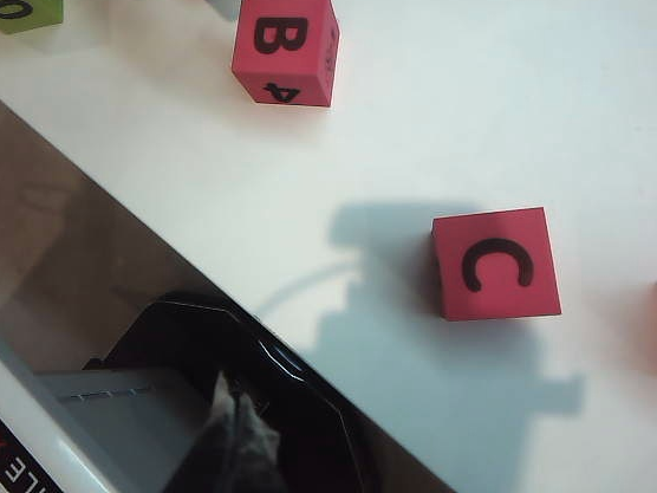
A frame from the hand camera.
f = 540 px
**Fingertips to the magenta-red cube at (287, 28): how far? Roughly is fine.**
0.25 m, roughly.

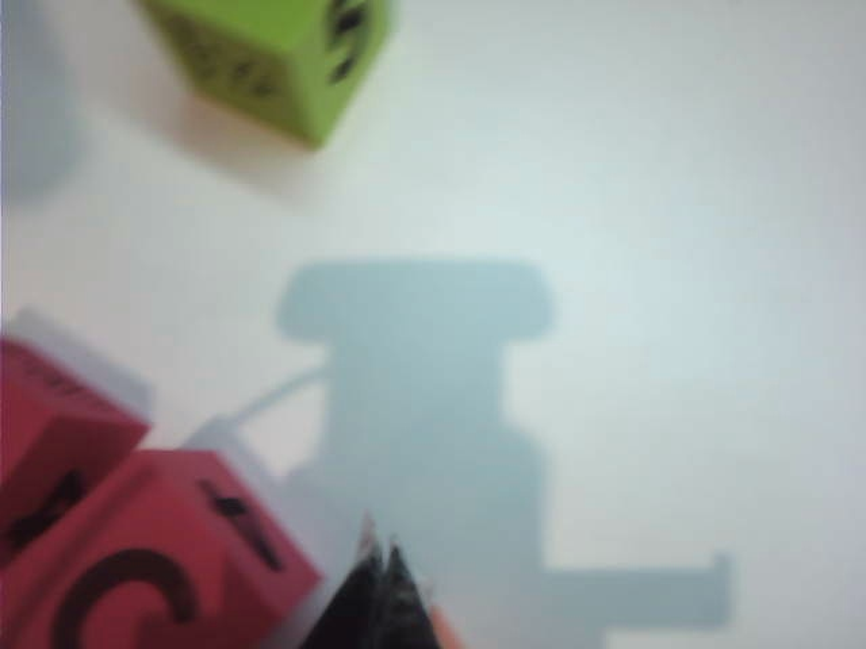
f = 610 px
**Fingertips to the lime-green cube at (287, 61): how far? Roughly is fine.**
0.13 m, roughly.

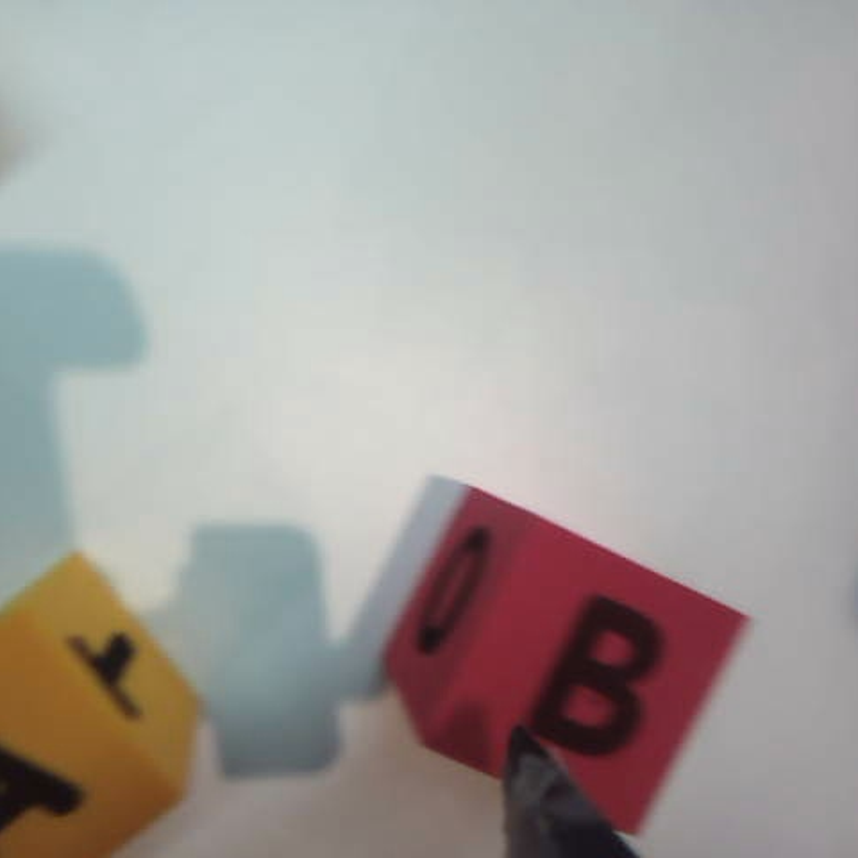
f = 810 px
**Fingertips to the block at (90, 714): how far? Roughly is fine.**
0.07 m, roughly.

